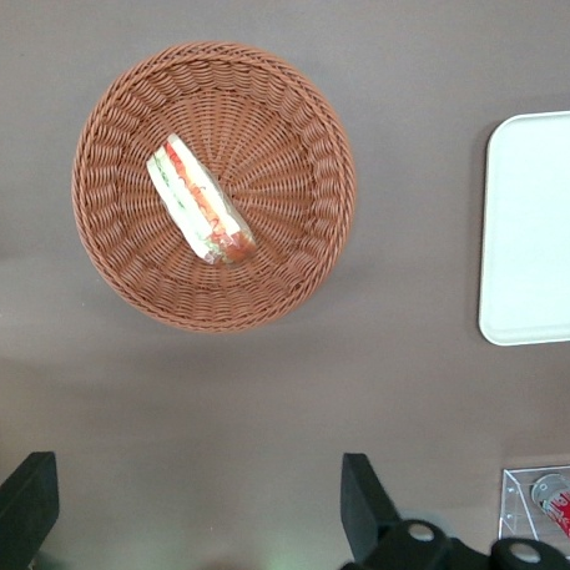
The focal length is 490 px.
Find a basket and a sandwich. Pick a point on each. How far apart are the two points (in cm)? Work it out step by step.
Basket: pixel (124, 137), depth ≈ 52.2 cm
Sandwich: pixel (198, 200), depth ≈ 46.4 cm
Offset in the image plane ≈ 11.8 cm
Depth offset = 52.2 − 46.4 = 5.8 cm
Total distance = √(offset in the image plane² + depth offset²) = √(11.8² + 5.8²) = 13.1 cm
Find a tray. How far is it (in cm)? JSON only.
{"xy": [560, 225], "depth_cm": 55.8}
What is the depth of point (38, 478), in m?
0.134
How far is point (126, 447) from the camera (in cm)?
63.7
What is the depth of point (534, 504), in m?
0.647
